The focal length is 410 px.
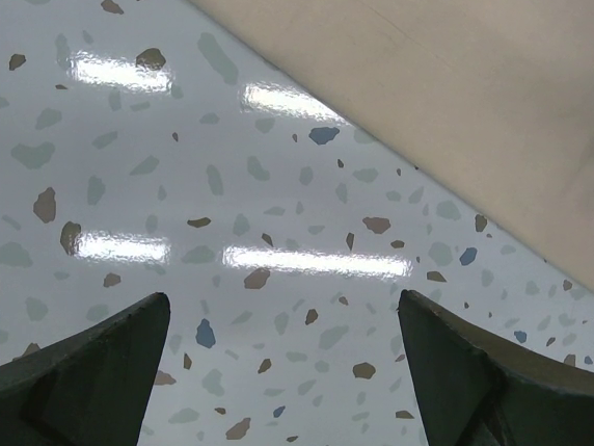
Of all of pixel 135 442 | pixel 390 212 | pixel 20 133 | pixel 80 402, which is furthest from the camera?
pixel 390 212

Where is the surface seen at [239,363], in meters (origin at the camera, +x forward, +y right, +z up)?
(0.283, -0.040, -0.098)

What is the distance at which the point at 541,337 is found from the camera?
1.093 feet

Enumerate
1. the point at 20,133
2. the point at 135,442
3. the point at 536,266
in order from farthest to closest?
the point at 536,266
the point at 20,133
the point at 135,442

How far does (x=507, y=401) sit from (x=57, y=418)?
0.09 meters

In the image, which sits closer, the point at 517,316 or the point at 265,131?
the point at 265,131

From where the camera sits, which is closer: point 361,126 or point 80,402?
point 80,402

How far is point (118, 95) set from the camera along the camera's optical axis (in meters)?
0.23

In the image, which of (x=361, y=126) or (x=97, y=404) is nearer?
(x=97, y=404)

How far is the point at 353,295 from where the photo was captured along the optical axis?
289 mm

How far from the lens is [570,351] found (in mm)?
343

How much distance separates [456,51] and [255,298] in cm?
21.0

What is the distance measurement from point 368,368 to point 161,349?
206 mm

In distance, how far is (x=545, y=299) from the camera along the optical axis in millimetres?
325

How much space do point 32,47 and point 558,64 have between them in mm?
327

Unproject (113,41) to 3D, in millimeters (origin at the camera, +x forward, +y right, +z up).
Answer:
(225, -101, 100)

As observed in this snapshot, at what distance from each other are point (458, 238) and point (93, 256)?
248 mm

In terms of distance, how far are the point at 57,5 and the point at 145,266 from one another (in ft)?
0.49

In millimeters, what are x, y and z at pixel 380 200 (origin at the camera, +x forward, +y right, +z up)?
(277, 57, 16)

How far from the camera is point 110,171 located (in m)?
0.24

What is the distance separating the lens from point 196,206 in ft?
0.83

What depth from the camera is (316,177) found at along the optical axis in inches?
10.40

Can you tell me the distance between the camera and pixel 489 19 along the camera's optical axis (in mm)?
257
